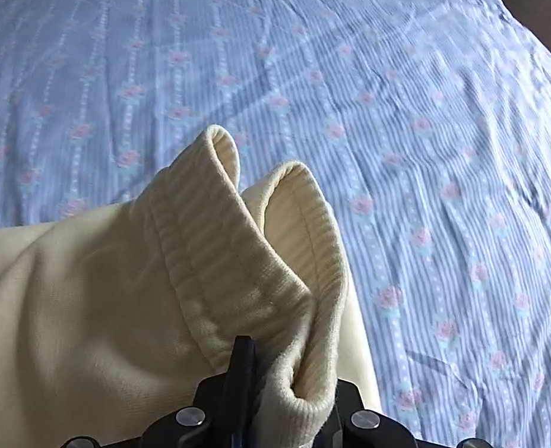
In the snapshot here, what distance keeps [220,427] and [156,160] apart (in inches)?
11.33

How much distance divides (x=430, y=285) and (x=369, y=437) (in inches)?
10.42

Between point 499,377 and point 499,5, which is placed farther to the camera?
point 499,5

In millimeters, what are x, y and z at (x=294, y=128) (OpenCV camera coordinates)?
(19, -96, 359)

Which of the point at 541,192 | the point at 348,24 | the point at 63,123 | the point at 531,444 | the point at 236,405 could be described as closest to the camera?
the point at 236,405

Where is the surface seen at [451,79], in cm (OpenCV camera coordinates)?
(24.3, -20.6, 44.0)

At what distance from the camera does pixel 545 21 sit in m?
1.145

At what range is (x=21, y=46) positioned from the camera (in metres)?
0.386

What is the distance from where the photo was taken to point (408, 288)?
301 mm

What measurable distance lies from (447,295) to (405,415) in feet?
0.376

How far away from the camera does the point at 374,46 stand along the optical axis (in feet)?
1.455

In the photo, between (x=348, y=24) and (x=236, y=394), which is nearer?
(x=236, y=394)

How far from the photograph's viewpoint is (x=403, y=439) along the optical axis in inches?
2.60

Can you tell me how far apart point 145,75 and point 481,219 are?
0.396 metres

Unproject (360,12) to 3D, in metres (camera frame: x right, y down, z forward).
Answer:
(0.128, -0.328, 0.484)

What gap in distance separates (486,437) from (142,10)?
25.52 inches

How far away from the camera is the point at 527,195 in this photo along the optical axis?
1.209ft

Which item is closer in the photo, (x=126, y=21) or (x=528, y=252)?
(x=528, y=252)

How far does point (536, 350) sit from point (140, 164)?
434mm

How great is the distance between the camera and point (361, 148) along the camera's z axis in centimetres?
36.3

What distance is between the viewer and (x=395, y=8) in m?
0.512

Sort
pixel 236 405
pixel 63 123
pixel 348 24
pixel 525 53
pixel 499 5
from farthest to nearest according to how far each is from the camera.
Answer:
pixel 499 5 → pixel 525 53 → pixel 348 24 → pixel 63 123 → pixel 236 405

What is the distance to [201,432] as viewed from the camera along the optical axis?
2.73 inches
